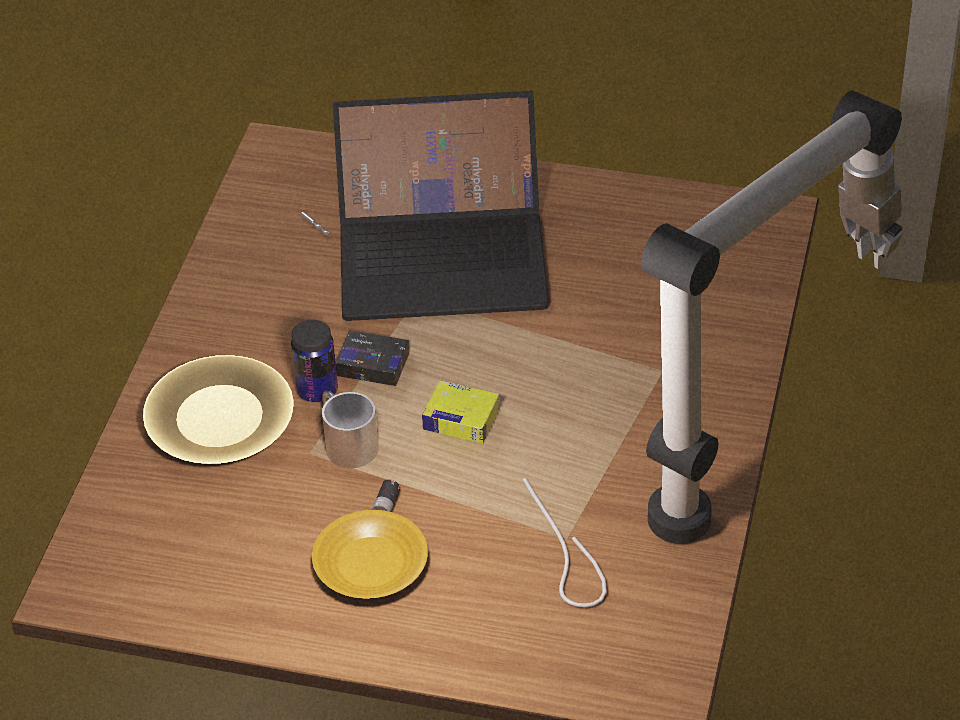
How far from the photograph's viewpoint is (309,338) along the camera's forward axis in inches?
133.49

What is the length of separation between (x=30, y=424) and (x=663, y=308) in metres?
2.110

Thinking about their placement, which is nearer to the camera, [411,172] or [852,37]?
[411,172]

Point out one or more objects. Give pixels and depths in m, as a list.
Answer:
- battery (387,496): 3.298 m
- box (461,411): 3.400 m

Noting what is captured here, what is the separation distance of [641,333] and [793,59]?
82.92 inches

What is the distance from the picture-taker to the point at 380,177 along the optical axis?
3704 millimetres

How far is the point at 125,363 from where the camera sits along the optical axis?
191.29 inches

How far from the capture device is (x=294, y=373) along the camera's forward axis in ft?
11.308

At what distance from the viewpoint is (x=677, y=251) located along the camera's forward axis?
2.885 metres

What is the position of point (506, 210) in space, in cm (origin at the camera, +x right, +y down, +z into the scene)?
(4.1, -23.1, 371.9)

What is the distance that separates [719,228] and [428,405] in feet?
2.088

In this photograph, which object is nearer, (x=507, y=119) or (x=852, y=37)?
(x=507, y=119)

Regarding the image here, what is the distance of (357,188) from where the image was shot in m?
3.707

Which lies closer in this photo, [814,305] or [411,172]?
[411,172]

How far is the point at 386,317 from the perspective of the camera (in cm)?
357.8

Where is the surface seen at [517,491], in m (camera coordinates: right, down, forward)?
(0.052, 0.182, 3.331)

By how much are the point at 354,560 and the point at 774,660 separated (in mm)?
1272

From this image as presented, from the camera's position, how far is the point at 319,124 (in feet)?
17.640
